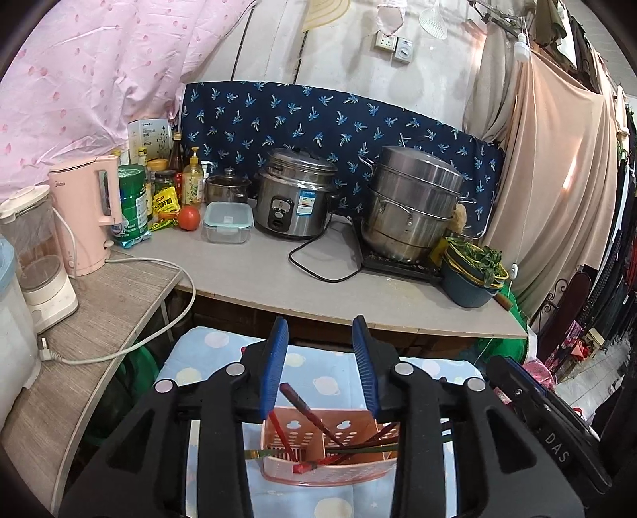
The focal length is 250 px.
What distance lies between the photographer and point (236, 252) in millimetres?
646

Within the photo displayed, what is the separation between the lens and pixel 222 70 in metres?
0.79

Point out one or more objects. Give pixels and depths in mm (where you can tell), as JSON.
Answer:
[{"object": "pink kettle", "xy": [86, 215]}, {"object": "steel steamer pot", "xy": [414, 203], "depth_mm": 615}, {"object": "grey counter", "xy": [255, 271], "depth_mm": 591}, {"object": "lidded container", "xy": [228, 222], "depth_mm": 641}, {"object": "blue dotted cloth", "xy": [319, 363], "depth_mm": 434}, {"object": "rice cooker", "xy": [295, 195], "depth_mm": 690}]

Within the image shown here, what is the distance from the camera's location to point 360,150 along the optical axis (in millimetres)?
890

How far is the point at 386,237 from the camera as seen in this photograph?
2.265 feet

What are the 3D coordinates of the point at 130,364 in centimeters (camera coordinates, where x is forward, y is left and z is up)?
(43.7, 47.8, -26.8)

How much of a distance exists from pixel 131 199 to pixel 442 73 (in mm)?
1310

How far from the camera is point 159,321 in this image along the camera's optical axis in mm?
504

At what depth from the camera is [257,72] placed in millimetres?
812

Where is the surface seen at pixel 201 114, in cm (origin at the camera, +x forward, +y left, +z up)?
(81.7, 49.9, 60.6)

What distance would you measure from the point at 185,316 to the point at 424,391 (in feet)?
2.36

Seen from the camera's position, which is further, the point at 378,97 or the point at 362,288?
the point at 378,97

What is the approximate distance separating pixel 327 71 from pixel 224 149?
0.56m

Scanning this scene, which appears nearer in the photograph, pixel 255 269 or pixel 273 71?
pixel 255 269

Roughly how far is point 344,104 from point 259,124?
0.34 meters

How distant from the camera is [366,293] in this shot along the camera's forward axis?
61.9 centimetres

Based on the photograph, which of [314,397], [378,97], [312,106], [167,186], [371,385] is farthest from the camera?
[378,97]

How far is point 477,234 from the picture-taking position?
908 millimetres
